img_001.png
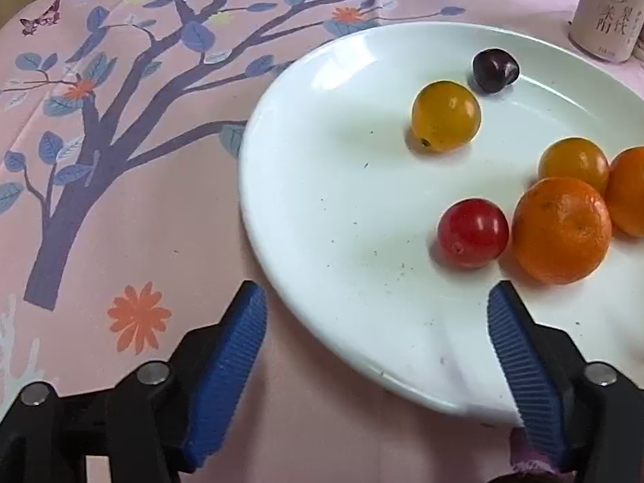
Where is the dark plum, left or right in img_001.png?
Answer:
right
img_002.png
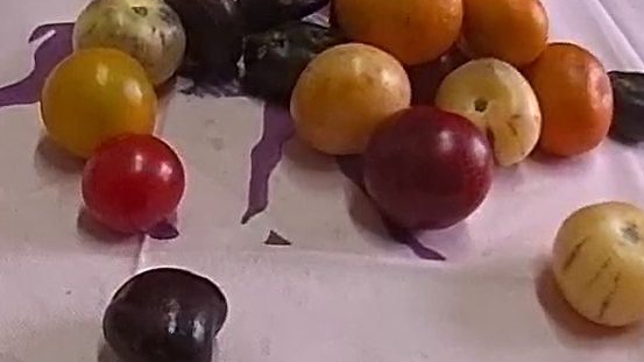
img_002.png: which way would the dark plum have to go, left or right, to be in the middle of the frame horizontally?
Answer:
right
